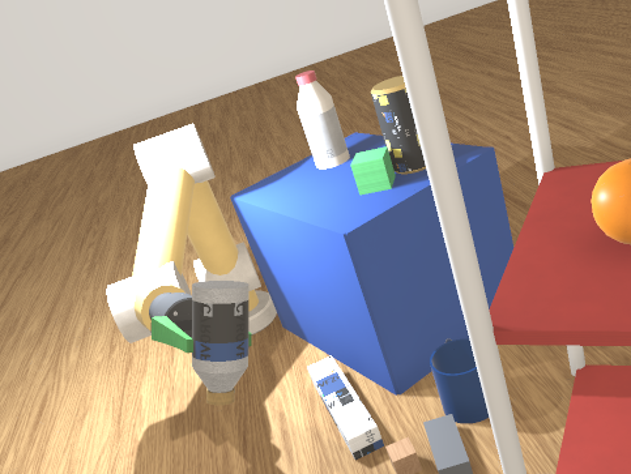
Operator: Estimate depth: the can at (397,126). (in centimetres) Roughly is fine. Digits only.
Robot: 89
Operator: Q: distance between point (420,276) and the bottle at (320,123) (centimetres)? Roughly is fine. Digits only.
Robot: 30
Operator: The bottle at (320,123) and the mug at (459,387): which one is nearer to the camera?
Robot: mug
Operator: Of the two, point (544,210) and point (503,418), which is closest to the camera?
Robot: point (503,418)
